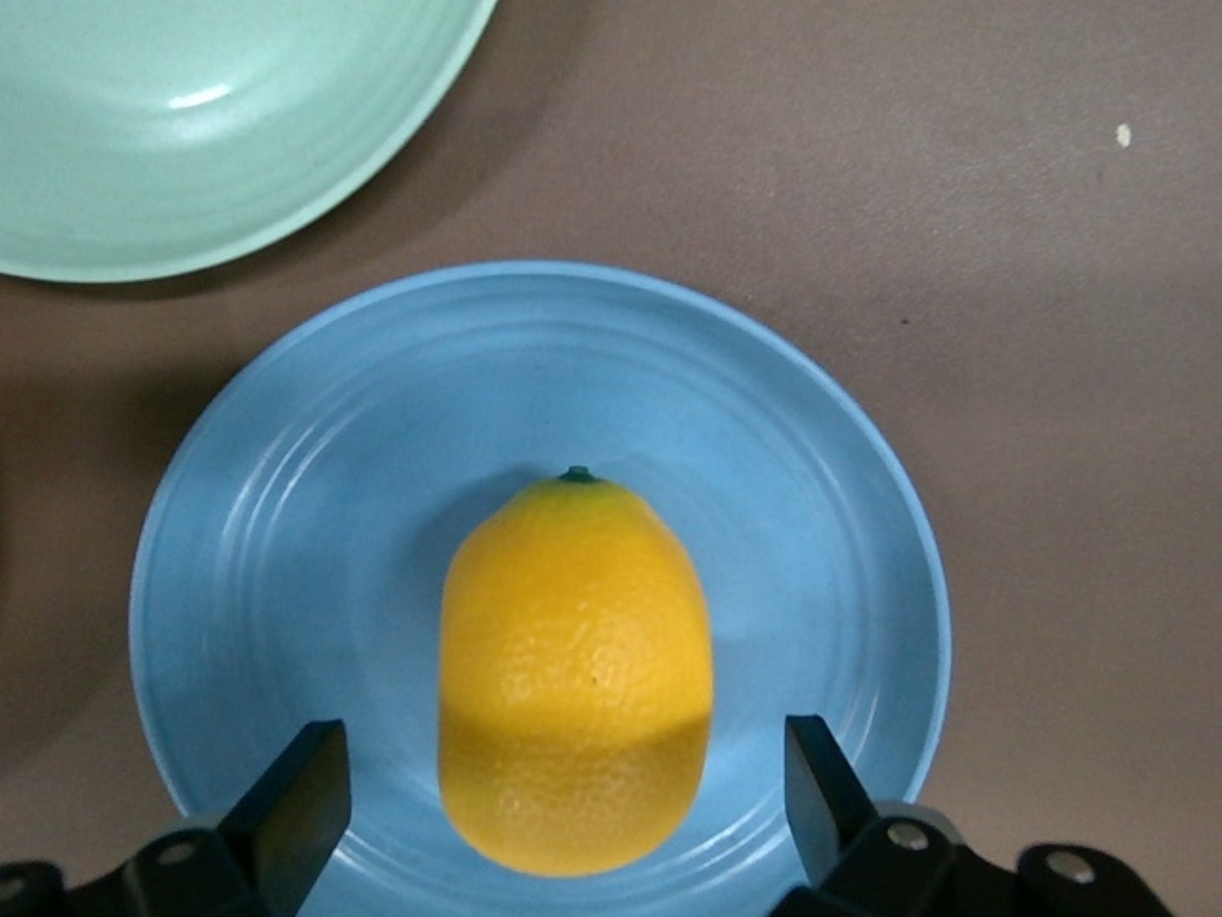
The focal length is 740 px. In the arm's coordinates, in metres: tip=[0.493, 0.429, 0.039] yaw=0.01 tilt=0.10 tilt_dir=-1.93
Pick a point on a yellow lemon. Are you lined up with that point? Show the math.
Yellow lemon: pixel (573, 660)
Where the gripper would land: (567, 730)
Gap right in the picture ~ 0.003 m
Gap up in the picture ~ 0.028 m
Picture right, in the arm's axes = (cos(yaw), sin(yaw)) = (cos(0.01), sin(0.01)) = (1.000, 0.010)
Picture up, in the arm's axes = (-sin(yaw), cos(yaw)) = (-0.010, 1.000)
Move = gap right * picture right + gap up * picture up = 0.003 * (1.000, 0.010) + 0.028 * (-0.010, 1.000) = (0.003, 0.028) m
Target = tip + move = (0.493, 0.429) + (0.003, 0.028) = (0.496, 0.457) m
Length of the move = sqrt(0.003**2 + 0.028**2) = 0.028 m
Lined up (within 0.02 m)? 0.028 >= 0.02, so no
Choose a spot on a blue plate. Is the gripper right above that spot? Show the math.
Blue plate: pixel (268, 554)
Where the gripper would land: (567, 730)
Gap right in the picture ~ -0.076 m
Gap up in the picture ~ 0.033 m
Picture right, in the arm's axes = (cos(yaw), sin(yaw)) = (cos(0.01), sin(0.01)) = (1.000, 0.010)
Picture up, in the arm's axes = (-sin(yaw), cos(yaw)) = (-0.010, 1.000)
Move = gap right * picture right + gap up * picture up = -0.076 * (1.000, 0.010) + 0.033 * (-0.010, 1.000) = (-0.076, 0.032) m
Target = tip + move = (0.493, 0.429) + (-0.076, 0.032) = (0.417, 0.461) m
Length of the move = sqrt((-0.076)**2 + 0.032**2) = 0.082 m
Lined up (within 0.02 m)? 0.082 >= 0.02, so no
